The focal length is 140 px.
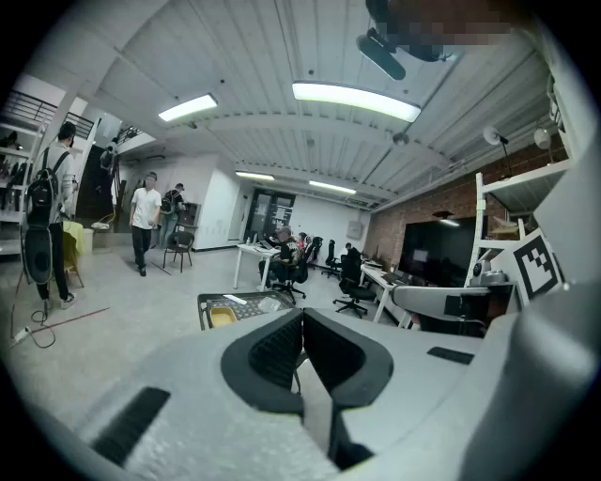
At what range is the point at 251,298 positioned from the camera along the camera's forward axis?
924 mm

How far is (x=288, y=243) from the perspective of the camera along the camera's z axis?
2.230 metres

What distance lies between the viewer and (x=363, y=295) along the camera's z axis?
202.1 centimetres

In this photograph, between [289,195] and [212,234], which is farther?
[289,195]

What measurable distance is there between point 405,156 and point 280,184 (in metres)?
3.899

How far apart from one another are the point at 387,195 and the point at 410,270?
102.72 inches

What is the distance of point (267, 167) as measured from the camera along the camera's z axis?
3729 millimetres

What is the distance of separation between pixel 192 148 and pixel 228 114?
6.822ft

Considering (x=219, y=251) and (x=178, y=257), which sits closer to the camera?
(x=178, y=257)

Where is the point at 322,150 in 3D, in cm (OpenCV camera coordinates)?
(43.5, -173.1, 250.5)

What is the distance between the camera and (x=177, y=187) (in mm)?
2625

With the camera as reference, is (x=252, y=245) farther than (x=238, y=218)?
No

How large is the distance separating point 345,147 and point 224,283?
3.205 meters

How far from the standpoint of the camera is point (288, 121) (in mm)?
1696

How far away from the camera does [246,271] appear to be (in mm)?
2981

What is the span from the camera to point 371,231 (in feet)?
14.734

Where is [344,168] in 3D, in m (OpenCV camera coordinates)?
(1.018, -1.634, 3.024)

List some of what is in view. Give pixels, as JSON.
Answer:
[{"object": "backpack", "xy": [40, 196]}, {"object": "white shirt", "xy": [145, 221]}]
